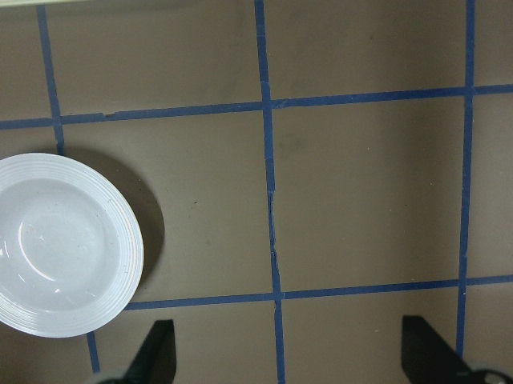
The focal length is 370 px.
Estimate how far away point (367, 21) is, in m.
0.421
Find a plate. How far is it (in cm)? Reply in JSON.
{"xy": [56, 244], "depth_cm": 45.4}
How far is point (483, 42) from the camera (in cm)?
42.7
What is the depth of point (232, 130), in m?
0.440
